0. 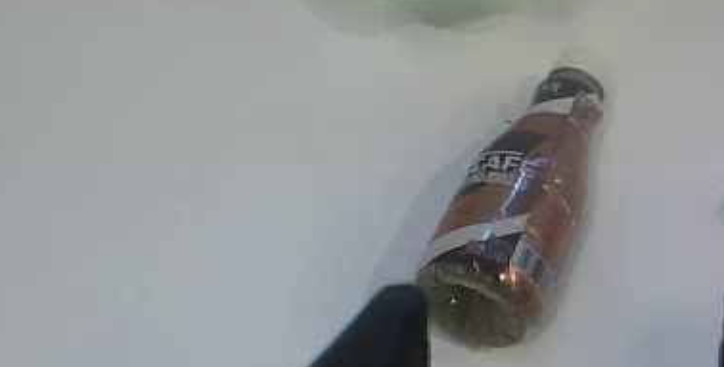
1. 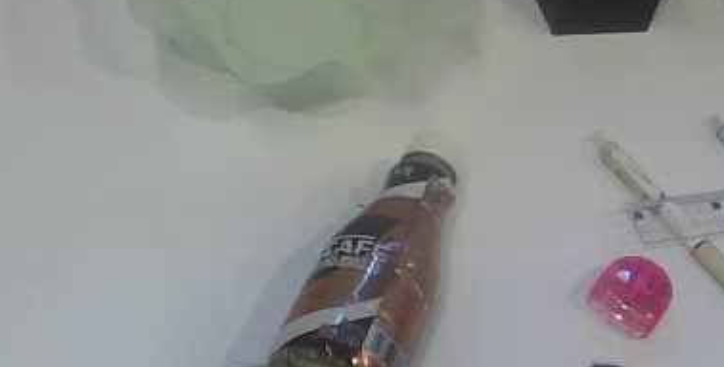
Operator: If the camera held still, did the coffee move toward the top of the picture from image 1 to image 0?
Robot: yes
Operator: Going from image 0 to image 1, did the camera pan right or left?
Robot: right
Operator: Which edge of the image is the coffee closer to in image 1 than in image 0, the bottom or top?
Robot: bottom
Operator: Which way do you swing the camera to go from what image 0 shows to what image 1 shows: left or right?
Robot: right
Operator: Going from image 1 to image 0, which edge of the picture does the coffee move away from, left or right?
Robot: left
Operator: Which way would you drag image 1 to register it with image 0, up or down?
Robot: up
